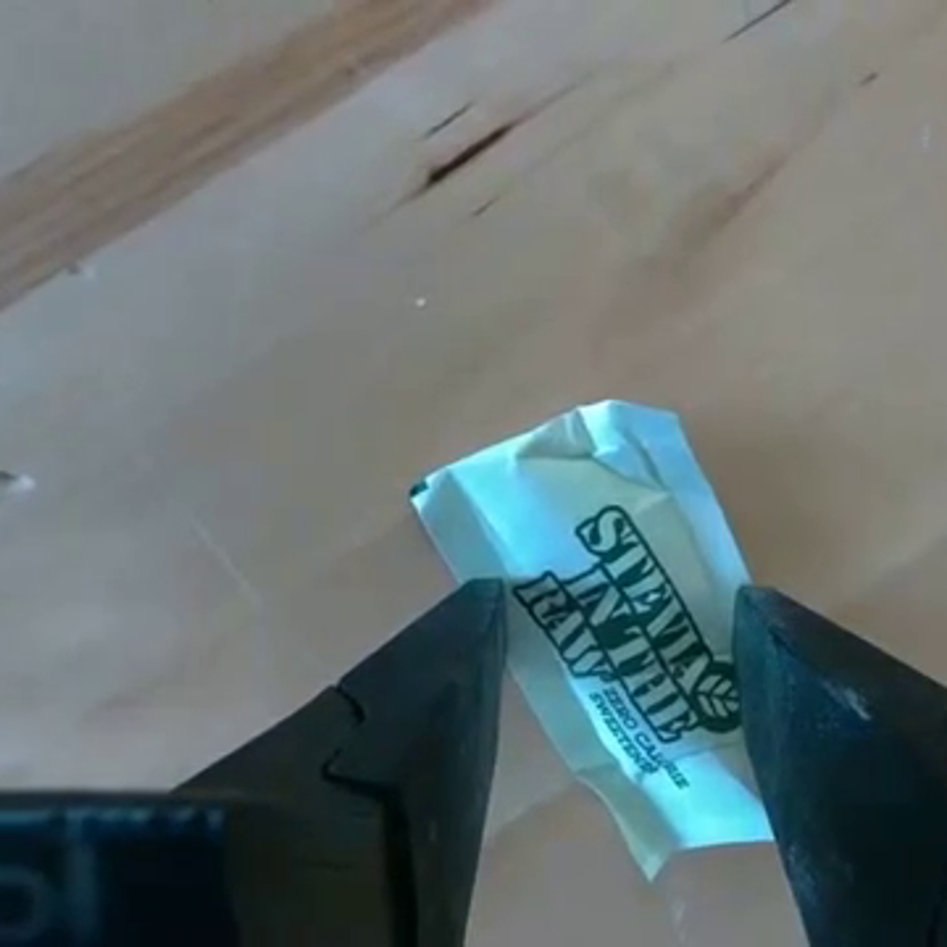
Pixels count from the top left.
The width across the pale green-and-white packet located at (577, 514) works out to 2.8cm.
